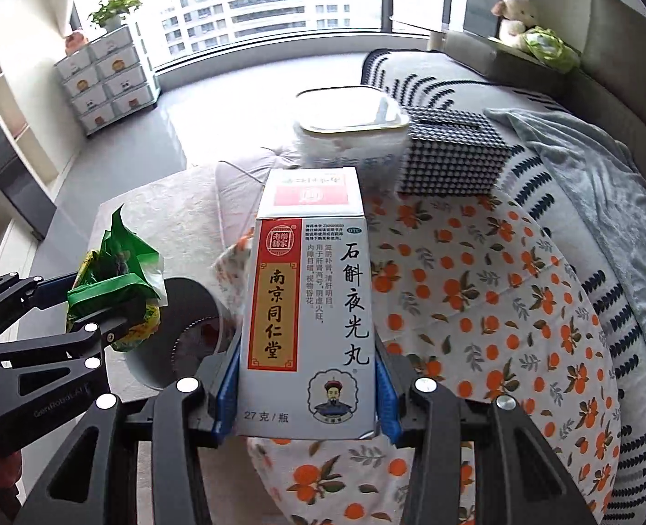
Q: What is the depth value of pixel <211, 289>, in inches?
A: 31.4 inches
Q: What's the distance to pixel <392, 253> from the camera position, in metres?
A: 0.376 metres
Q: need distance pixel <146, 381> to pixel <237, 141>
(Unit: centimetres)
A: 121.9 centimetres
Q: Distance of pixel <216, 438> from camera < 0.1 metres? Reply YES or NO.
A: YES
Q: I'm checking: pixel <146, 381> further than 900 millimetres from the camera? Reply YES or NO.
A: NO
